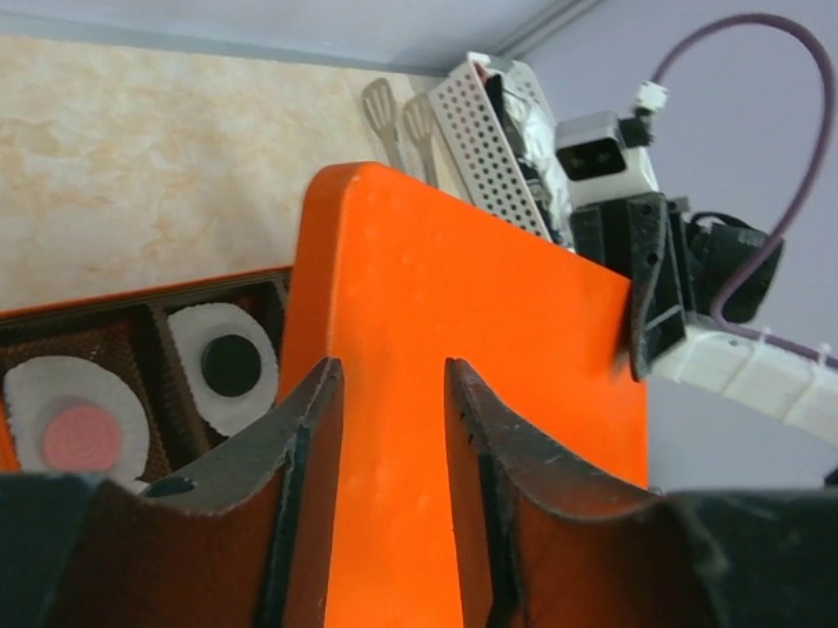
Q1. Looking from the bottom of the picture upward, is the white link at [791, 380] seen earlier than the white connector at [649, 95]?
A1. yes

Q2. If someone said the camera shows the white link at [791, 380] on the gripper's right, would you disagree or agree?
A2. agree

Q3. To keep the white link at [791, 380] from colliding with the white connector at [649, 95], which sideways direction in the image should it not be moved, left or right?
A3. left

